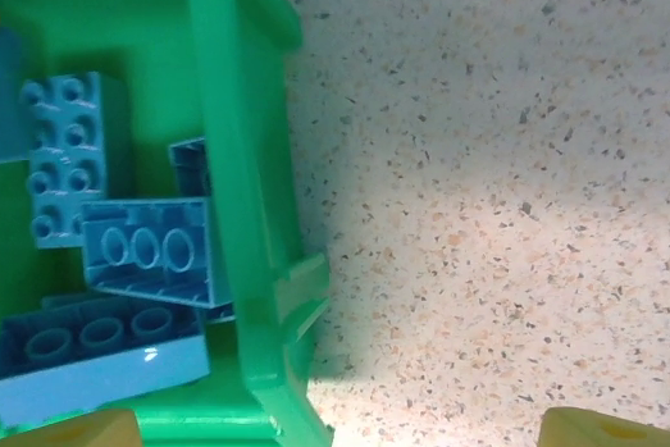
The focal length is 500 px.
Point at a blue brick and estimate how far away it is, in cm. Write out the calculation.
Pixel: (154, 249)
Edges: (157, 200), (157, 300)
Apparent size = 300 - 200 = 100 px
Real size ≈ 3.1 cm
Distance from the camera = focal length · real size / apparent size = 500 · 3.1 / 100 = 15.5 cm
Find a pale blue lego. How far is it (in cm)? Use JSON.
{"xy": [188, 155], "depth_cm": 17.8}
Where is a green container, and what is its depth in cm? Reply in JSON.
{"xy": [117, 12], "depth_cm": 19.3}
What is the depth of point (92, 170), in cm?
18.1
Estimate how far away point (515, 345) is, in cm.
18.0
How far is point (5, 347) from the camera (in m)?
0.154
